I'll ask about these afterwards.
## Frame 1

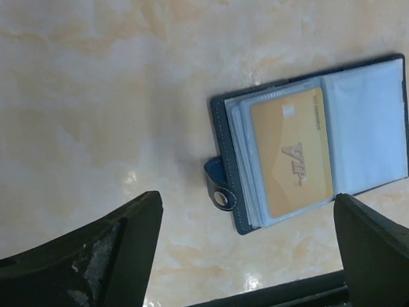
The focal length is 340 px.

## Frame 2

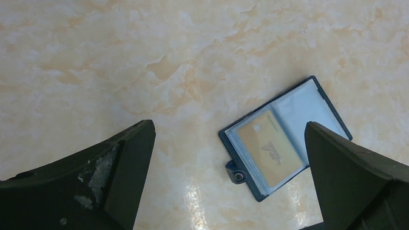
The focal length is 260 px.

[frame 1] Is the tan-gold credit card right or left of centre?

Right

